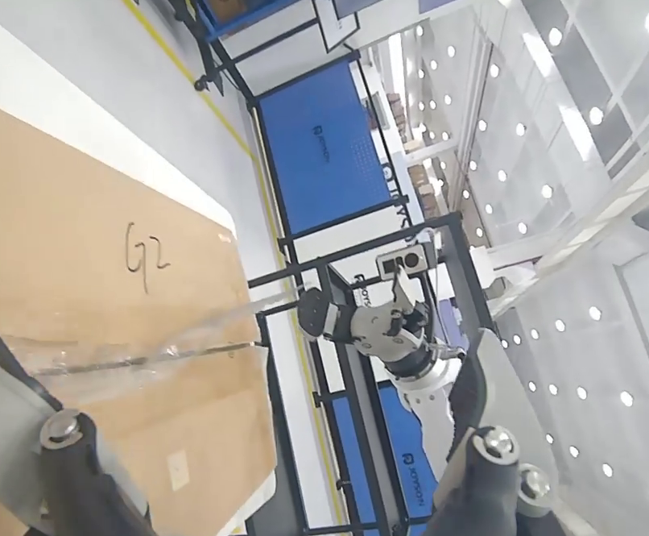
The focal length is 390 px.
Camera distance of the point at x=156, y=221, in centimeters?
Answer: Approx. 25.9cm.
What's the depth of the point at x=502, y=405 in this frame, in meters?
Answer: Approx. 0.093m.
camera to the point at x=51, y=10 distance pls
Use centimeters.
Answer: Approx. 146.4cm.
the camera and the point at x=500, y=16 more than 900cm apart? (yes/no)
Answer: No.
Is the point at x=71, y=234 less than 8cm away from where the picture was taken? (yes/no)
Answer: No.
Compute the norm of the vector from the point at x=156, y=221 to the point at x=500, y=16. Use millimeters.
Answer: Approx. 5597mm.
